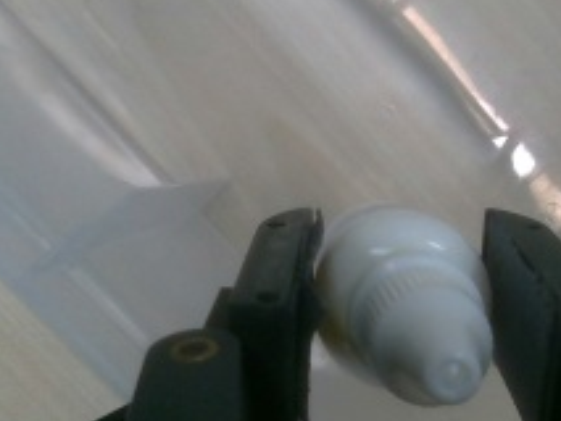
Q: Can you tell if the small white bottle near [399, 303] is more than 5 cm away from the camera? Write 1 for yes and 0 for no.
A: 1
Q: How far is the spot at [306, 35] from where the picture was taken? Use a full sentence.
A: The range from the camera to the spot at [306, 35] is 19.0 cm.
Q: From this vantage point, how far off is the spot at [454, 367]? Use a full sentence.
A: The spot at [454, 367] has a depth from the camera of 7.2 cm.
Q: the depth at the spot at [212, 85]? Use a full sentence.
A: Relative to the camera, the spot at [212, 85] sits at a depth of 19.5 cm.
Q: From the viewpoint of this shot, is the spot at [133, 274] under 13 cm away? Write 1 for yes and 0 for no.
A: 0
